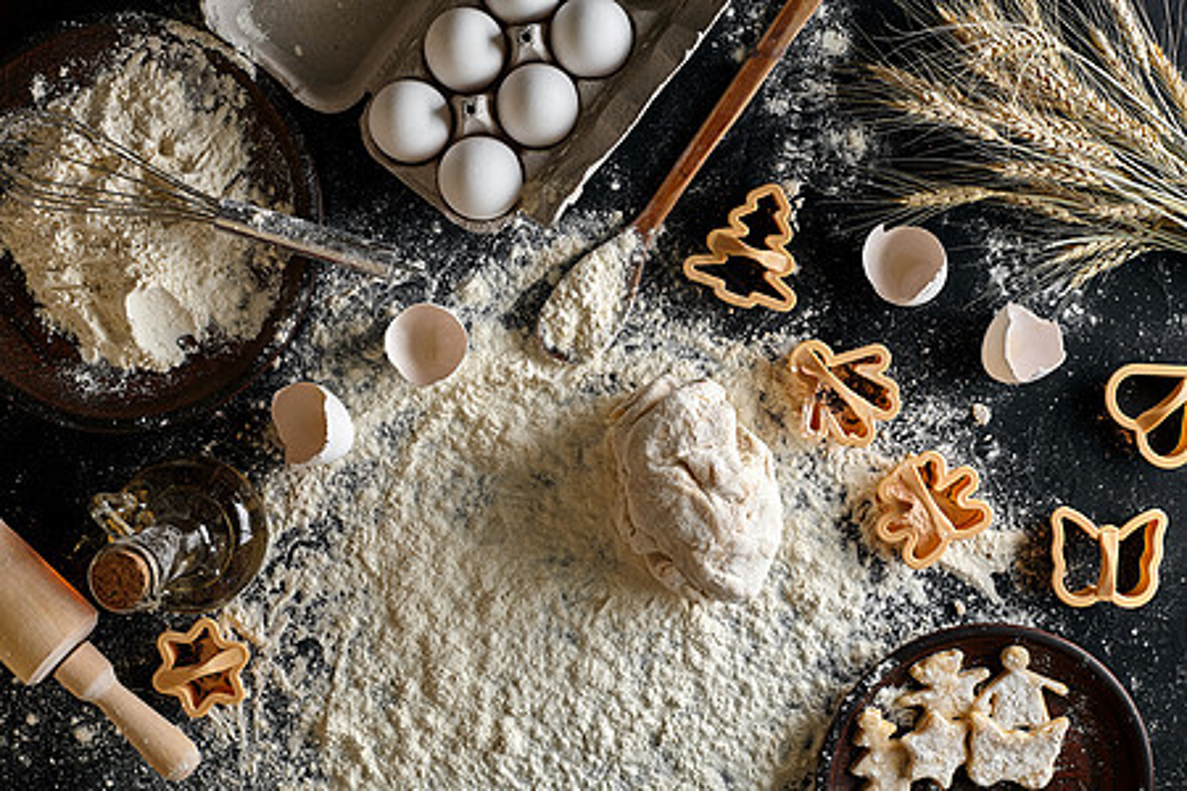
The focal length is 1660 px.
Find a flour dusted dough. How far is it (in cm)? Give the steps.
Pixel: (695, 491)
Endpoints: (655, 380), (737, 599)
Apparent span = sqrt((737 - 655)^2 + (599 - 380)^2) = 234 px
True span: about 12.1 cm
Distance from the camera = focal length * true span / apparent span = 1660 * 12.1 / 234 = 85.8 cm
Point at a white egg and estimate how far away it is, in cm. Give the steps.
Pixel: (481, 177)
Endpoints: (441, 159), (518, 196)
Apparent span = sqrt((518 - 441)^2 + (196 - 159)^2) = 85 px
True span: about 4.4 cm
Distance from the camera = focal length * true span / apparent span = 1660 * 4.4 / 85 = 85.9 cm
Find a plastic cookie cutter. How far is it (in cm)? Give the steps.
Pixel: (750, 254)
Endpoints: (731, 304), (779, 185)
Apparent span = sqrt((779 - 731)^2 + (304 - 185)^2) = 128 px
True span: about 7.0 cm
Distance from the camera = focal length * true span / apparent span = 1660 * 7.0 / 128 = 90.8 cm
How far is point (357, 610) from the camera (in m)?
0.905
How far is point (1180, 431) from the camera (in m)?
0.917
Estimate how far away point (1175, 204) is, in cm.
88.6
